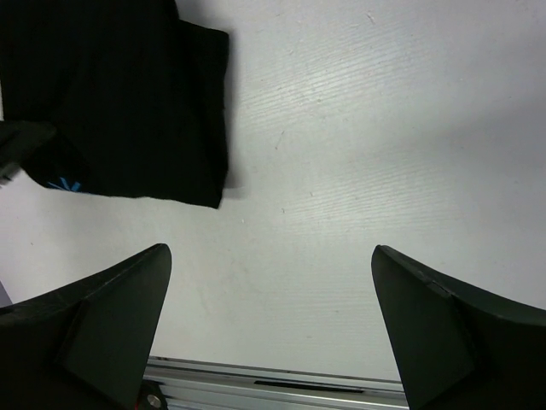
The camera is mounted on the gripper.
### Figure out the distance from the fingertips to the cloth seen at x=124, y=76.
Something like 31.8 cm.

